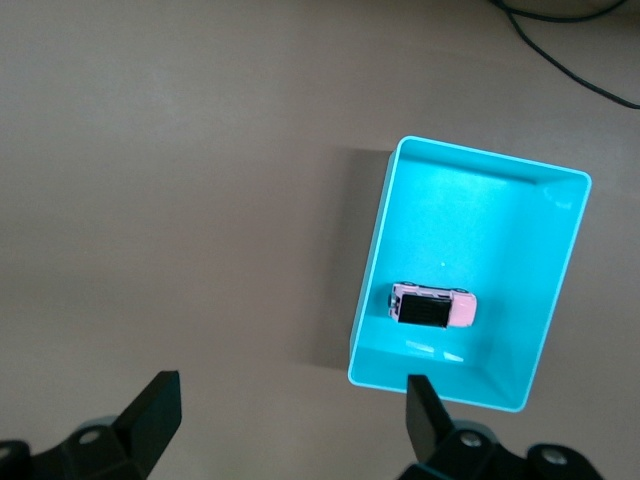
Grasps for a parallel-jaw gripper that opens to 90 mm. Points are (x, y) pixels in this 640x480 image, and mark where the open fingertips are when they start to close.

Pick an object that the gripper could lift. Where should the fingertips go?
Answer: [[429, 333], [430, 275]]

